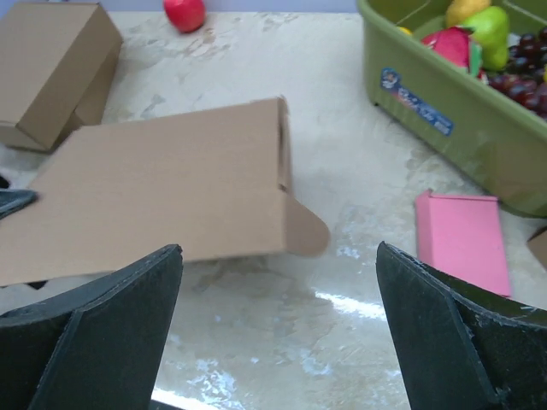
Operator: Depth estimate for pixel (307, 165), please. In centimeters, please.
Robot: 50.7 centimeters
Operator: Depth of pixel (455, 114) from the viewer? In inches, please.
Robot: 14.8 inches
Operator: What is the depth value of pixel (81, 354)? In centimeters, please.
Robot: 7.5 centimeters
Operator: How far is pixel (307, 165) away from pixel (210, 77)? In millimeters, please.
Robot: 269 millimeters
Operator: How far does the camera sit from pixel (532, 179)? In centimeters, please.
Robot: 34.9 centimeters
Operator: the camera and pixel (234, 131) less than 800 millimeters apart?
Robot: yep
